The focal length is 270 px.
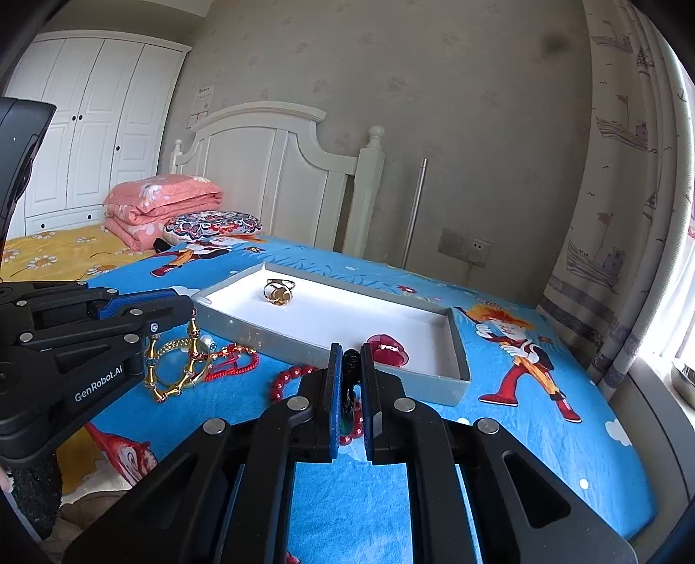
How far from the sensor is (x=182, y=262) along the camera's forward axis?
16.77 inches

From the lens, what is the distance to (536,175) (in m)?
0.682

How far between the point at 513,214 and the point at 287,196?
89.2cm

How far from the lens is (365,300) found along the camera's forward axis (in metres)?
0.385

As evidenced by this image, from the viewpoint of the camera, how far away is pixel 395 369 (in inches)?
8.60

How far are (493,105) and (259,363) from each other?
1.024 metres

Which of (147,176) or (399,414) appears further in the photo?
(147,176)

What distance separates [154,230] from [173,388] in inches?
42.60

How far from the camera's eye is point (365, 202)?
0.919m

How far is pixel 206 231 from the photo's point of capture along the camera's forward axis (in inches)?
29.94

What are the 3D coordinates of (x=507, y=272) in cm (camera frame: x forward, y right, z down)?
(80.9, 54.2, -5.0)

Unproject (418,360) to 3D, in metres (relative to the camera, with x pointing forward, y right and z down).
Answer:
(0.286, 0.078, 0.083)

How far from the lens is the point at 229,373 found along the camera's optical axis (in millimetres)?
212

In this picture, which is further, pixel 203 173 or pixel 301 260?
pixel 203 173

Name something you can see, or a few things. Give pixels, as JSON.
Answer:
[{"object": "gold bangle", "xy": [174, 352]}, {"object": "red string bracelet", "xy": [230, 363]}, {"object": "black cord", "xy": [349, 378]}]

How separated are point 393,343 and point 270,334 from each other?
0.405 feet

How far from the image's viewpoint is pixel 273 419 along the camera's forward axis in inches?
2.51

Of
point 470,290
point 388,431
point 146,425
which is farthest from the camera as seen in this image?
point 470,290
